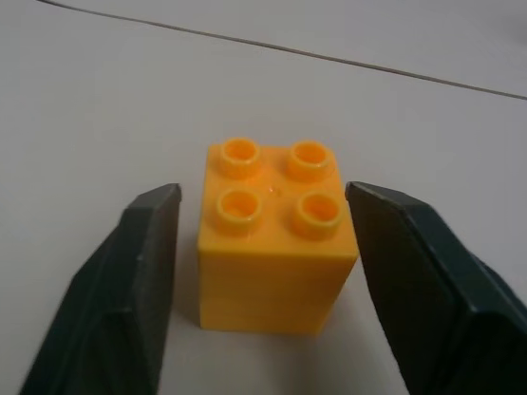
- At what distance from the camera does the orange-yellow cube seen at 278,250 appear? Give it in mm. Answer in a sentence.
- The depth of the orange-yellow cube seen at 278,250 is 76 millimeters.
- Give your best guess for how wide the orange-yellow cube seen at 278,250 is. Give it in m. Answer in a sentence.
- A grasp on the orange-yellow cube seen at 278,250 requires a jaw opening of about 0.032 meters.
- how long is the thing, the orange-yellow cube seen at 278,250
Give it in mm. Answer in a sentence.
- Based on the photo, the length of the orange-yellow cube seen at 278,250 is estimated at 48 millimeters.
